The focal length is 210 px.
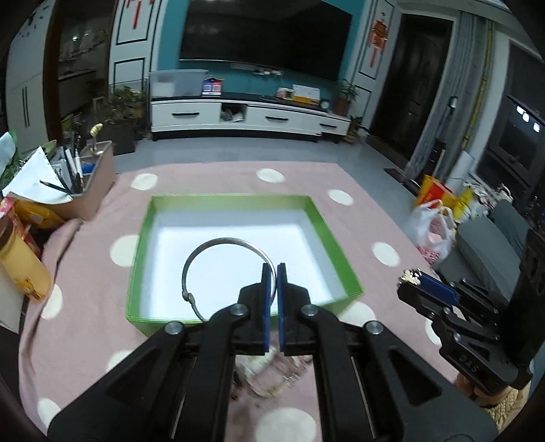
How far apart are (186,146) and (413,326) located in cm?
179.4

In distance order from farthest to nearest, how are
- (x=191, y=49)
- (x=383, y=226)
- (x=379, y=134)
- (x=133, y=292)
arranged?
(x=379, y=134) → (x=191, y=49) → (x=383, y=226) → (x=133, y=292)

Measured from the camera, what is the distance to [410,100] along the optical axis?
2.278 metres

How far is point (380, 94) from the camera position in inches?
88.58

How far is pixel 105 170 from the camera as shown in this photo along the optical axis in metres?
0.355

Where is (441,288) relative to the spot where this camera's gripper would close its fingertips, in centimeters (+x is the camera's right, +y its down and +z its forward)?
(14.9, 3.0, 0.0)

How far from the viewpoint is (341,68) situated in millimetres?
1876

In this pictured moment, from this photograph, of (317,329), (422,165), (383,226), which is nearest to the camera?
(317,329)

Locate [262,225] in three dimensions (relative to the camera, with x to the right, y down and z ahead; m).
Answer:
(-0.019, 0.020, 0.395)

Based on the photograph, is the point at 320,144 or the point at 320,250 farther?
the point at 320,144

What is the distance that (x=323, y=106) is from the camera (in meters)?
2.034

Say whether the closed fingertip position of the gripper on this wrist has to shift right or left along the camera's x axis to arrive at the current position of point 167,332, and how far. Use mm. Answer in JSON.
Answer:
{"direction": "left", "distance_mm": 39}

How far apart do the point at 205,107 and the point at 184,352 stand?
1827 mm

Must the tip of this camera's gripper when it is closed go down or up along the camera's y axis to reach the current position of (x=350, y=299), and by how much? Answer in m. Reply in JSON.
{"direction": "down", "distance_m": 0.069}

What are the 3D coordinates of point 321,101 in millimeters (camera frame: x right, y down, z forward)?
(547, -1263, 2027)

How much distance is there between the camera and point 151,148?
1451mm

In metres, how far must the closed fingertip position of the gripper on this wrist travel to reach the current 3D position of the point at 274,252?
0.226

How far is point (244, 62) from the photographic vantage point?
1.562 meters

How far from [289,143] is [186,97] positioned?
3.515 feet

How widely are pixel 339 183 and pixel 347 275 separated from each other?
1.286ft

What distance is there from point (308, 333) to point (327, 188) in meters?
0.521

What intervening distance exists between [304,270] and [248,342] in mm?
280

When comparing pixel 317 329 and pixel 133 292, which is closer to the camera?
pixel 317 329

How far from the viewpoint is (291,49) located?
157.7 centimetres

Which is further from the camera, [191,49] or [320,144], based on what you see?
[320,144]

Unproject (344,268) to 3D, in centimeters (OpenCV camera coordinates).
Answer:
(10.1, 7.5, 27.4)

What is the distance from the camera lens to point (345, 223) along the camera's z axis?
17.99 inches
